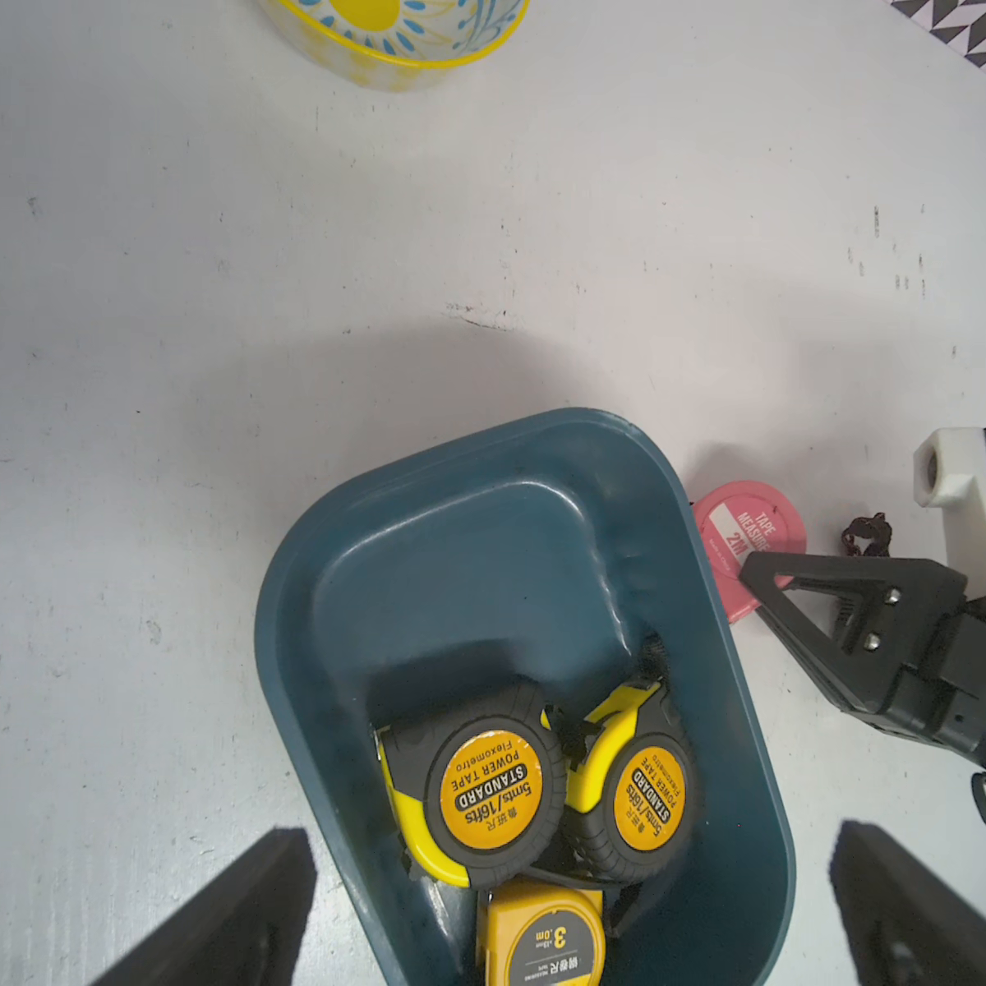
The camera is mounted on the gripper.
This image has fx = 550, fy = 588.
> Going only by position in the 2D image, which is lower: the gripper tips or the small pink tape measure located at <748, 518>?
the gripper tips
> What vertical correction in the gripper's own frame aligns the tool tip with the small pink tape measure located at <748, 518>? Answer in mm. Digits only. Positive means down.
46
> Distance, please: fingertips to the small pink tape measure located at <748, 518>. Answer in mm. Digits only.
238
